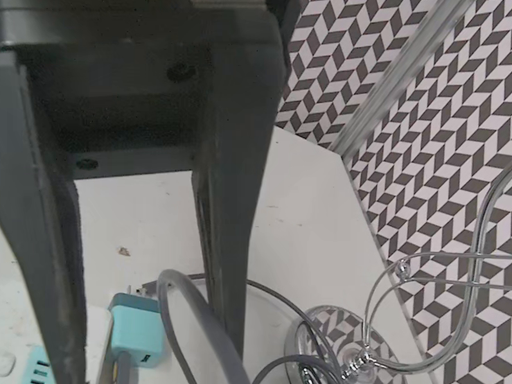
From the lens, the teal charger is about 368 mm away.
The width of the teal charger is 41 mm.
